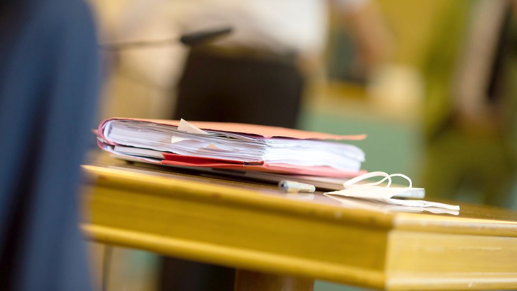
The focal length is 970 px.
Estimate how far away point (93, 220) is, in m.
1.048
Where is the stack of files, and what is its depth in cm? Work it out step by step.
Pixel: (231, 147)
Edge pixels: (96, 132), (363, 158)
Size in pixels = √((363 - 96)² + (158 - 132)²) = 268 px
Real size ≈ 32.6 cm
Depth = focal length · real size / size in pixels = 970 · 32.6 / 268 = 118.0 cm
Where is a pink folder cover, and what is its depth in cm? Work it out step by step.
Pixel: (243, 164)
Edge pixels: (96, 132), (361, 172)
Size in pixels = √((361 - 96)² + (172 - 132)²) = 268 px
Real size ≈ 32.6 cm
Depth = focal length · real size / size in pixels = 970 · 32.6 / 268 = 118.0 cm
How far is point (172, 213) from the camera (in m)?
1.019
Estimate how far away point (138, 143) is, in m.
1.197
